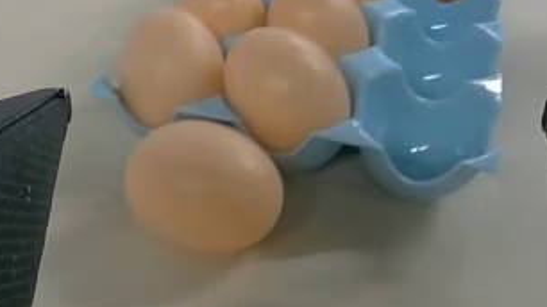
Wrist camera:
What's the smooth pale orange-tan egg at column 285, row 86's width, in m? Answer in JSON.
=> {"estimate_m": 0.036}
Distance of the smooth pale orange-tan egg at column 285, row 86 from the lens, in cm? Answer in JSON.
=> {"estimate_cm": 23.1}
